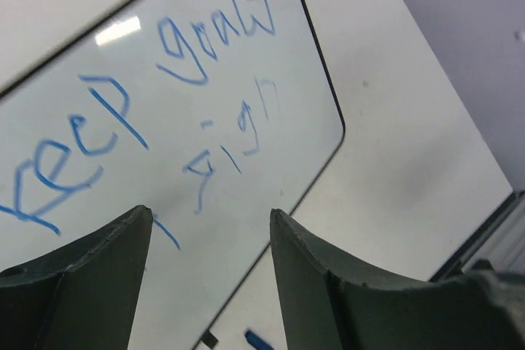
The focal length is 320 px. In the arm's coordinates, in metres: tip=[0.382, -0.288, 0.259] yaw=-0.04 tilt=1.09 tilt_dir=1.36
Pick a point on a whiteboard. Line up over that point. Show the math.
Whiteboard: pixel (176, 118)
Spot straight below the gripper: (164, 224)
Error right in the picture ≈ 0.003 m
Error up in the picture ≈ 0.090 m
Picture right, in the arm's axes = (cos(yaw), sin(yaw)) = (cos(-0.04), sin(-0.04)) = (0.999, -0.040)
Picture up, in the arm's axes = (-sin(yaw), cos(yaw)) = (0.040, 0.999)
Move = error right × picture right + error up × picture up = 0.003 × (0.999, -0.040) + 0.090 × (0.040, 0.999) = (0.007, 0.090) m
Goal = tip + move = (0.382, -0.288) + (0.007, 0.090) = (0.389, -0.198) m
Distance to move = √(0.007² + 0.090²) = 0.090 m
Already lined up (within 0.02 m)? 0.090 ≥ 0.02, so no
